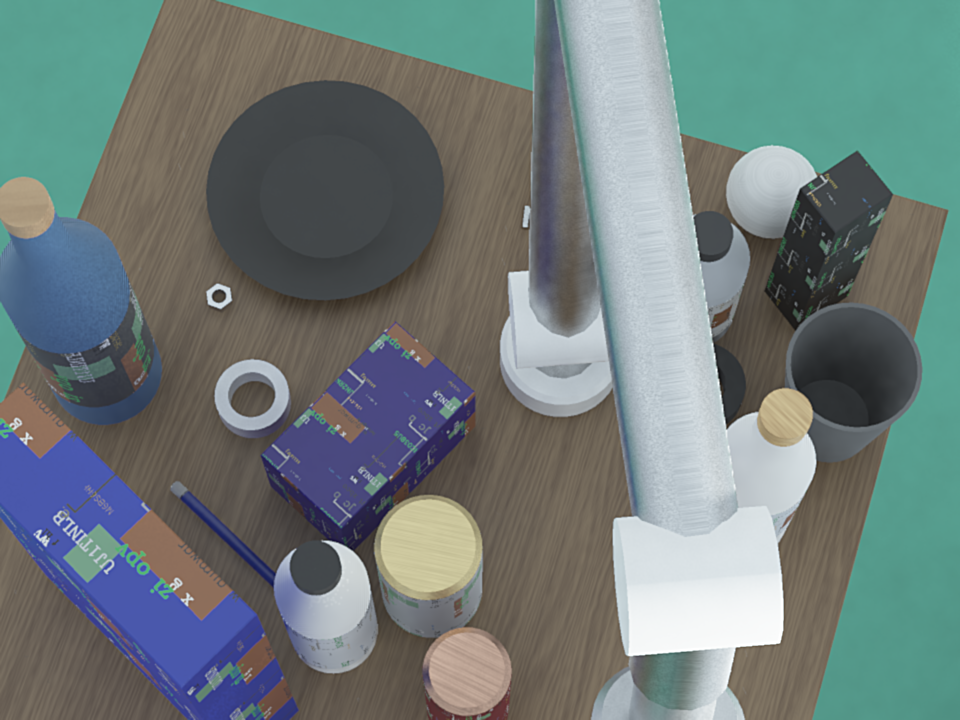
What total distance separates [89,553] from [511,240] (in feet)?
1.56

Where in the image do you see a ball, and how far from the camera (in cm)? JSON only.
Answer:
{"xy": [767, 189], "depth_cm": 152.0}

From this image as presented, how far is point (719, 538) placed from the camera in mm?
989

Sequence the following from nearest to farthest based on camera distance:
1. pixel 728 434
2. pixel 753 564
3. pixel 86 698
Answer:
pixel 753 564
pixel 728 434
pixel 86 698

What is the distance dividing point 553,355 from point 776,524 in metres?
0.18

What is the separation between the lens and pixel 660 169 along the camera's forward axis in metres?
1.01

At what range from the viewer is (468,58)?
2508 millimetres

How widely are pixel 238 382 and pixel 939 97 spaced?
121.2 cm

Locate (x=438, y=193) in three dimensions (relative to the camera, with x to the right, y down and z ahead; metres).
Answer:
(-0.029, -0.115, 1.566)

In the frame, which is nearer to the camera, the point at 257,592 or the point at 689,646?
the point at 689,646

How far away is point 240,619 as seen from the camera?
118.8 cm

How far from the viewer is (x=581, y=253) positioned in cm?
132.9

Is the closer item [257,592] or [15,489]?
[15,489]

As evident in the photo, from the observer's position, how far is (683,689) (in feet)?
3.40

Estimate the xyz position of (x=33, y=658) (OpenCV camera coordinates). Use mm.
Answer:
(-292, 195, 1479)

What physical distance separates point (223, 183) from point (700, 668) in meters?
0.67

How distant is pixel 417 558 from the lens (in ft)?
4.51

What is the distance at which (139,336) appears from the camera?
56.94 inches
